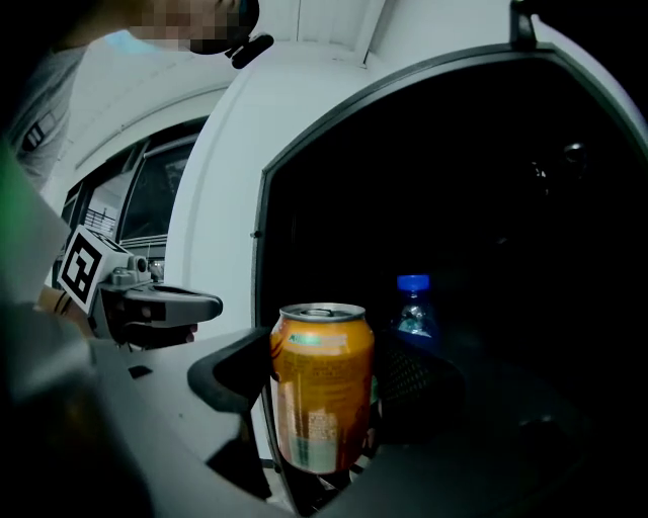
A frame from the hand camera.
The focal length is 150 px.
Work out how far the surface at 200,266 is from the camera's viewpoint. (Unit: mm)
Answer:
429
Of the can at 322,390 and the blue cap at 413,282, is the latter farther from the camera? Yes or no?
Answer:
Yes.
I want to know how far the surface at 195,194 is from the camera. (Unit: mm)
Answer:
451
Along the viewing direction, how far away is the surface at 236,193? (Unit: mm)
Answer:
483
